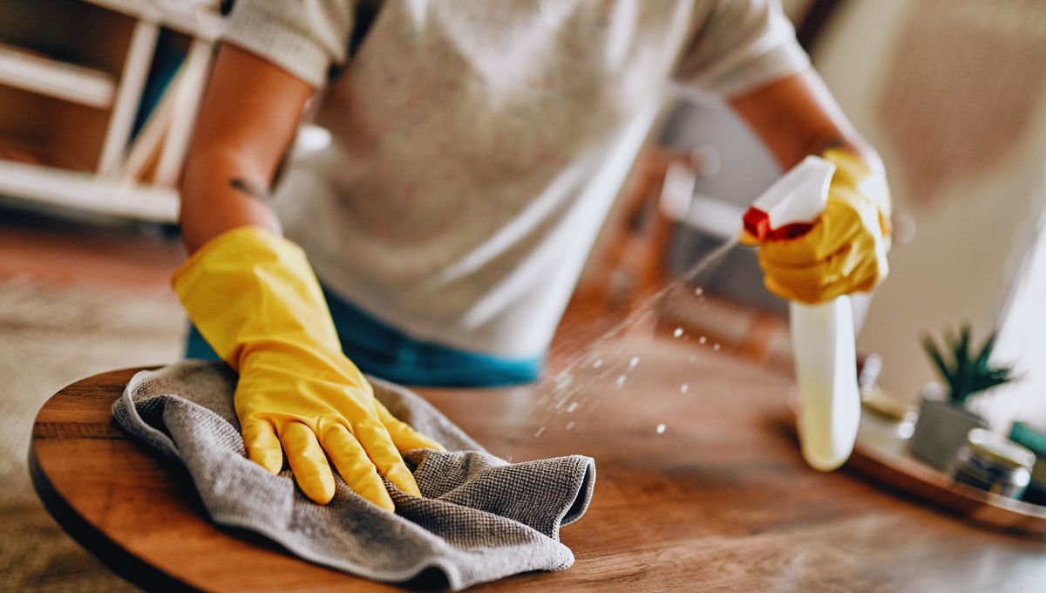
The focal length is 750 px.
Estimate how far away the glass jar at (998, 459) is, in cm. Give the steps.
Edge pixels: (958, 450), (1031, 479)
Real size ~ 11.3 cm
Size in the image = sqrt((1031 - 958)**2 + (479 - 450)**2) = 79 px
Depth = focal length * real size / size in the image = 750 * 11.3 / 79 = 107.3 cm
